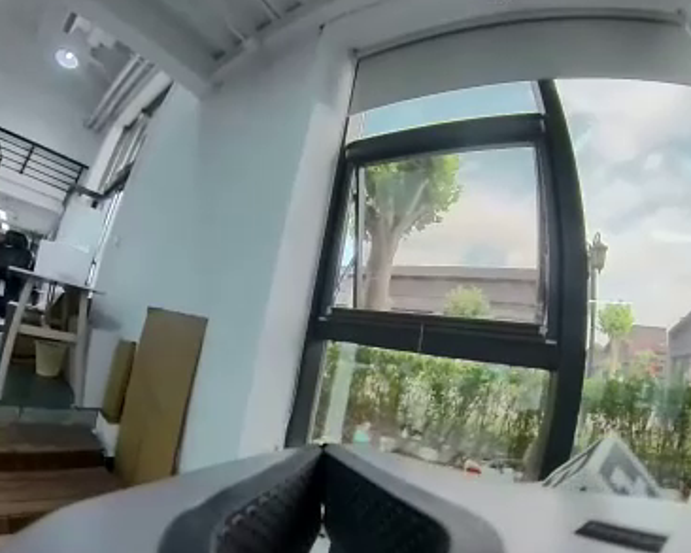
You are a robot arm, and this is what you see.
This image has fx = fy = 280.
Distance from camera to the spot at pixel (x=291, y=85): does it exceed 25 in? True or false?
true
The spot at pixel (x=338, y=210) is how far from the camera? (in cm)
124.3 cm
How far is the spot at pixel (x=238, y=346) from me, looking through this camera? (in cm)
93.7 cm
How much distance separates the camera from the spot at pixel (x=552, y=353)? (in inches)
28.7 in
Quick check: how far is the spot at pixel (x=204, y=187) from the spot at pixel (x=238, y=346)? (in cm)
94.2 cm
